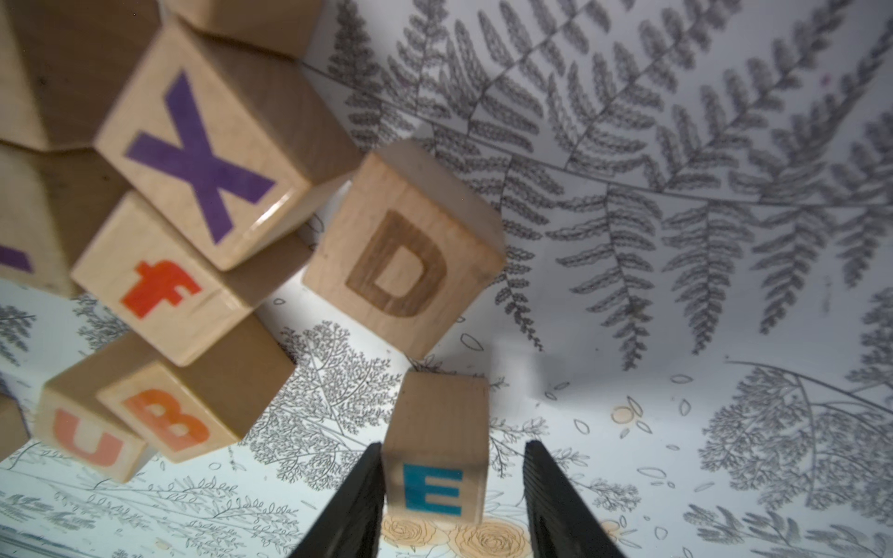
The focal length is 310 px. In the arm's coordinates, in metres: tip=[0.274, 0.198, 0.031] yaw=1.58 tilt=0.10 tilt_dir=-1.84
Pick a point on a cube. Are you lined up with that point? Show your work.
Cube: at (435, 450)
Going straight down, the gripper lands at: (452, 459)
Offset right in the picture ≈ -0.004 m
Offset up in the picture ≈ 0.013 m
Picture right, in the arm's axes = (cos(yaw), sin(yaw)) = (cos(1.58), sin(1.58)) = (-0.009, 1.000)
Picture up, in the arm's axes = (-sin(yaw), cos(yaw)) = (-1.000, -0.009)
Move = offset right × picture right + offset up × picture up = -0.004 × (-0.009, 1.000) + 0.013 × (-1.000, -0.009) = (-0.013, -0.004) m
Target = tip + move = (0.274, 0.198) + (-0.013, -0.004) = (0.261, 0.194) m
Distance to move = √((-0.013)² + (-0.004)²) = 0.014 m
Lined up (within 0.02 m)? 0.014 < 0.02, so yes
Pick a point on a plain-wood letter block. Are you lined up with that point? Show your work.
Plain-wood letter block: at (221, 134)
Going straight down, the gripper lands at: (452, 459)
Offset right in the picture ≈ -0.038 m
Offset up in the picture ≈ 0.084 m
Picture right, in the arm's axes = (cos(yaw), sin(yaw)) = (cos(1.58), sin(1.58)) = (-0.009, 1.000)
Picture up, in the arm's axes = (-sin(yaw), cos(yaw)) = (-1.000, -0.009)
Move = offset right × picture right + offset up × picture up = -0.038 × (-0.009, 1.000) + 0.084 × (-1.000, -0.009) = (-0.084, -0.039) m
Target = tip + move = (0.274, 0.198) + (-0.084, -0.039) = (0.190, 0.159) m
Distance to move = √((-0.084)² + (-0.039)²) = 0.093 m
Lined up (within 0.02 m)? 0.093 ≥ 0.02, so no
